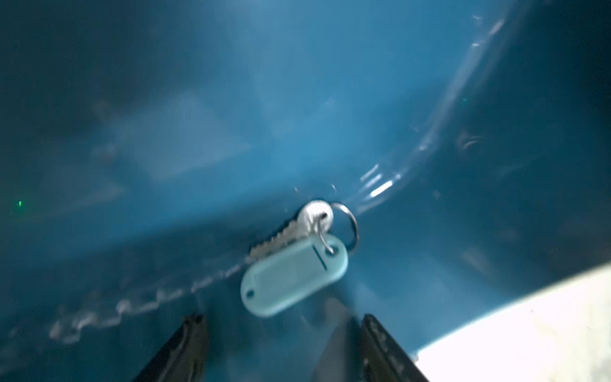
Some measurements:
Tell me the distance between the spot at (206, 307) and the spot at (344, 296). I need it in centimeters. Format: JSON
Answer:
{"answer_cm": 6.1}
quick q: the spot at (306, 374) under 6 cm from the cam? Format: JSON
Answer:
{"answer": false}
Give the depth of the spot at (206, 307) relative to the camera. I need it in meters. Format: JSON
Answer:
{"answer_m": 0.104}
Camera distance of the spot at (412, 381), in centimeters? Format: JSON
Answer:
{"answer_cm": 6.6}
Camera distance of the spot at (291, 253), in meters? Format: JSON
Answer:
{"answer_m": 0.113}
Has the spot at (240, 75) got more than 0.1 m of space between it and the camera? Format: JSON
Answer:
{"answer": false}
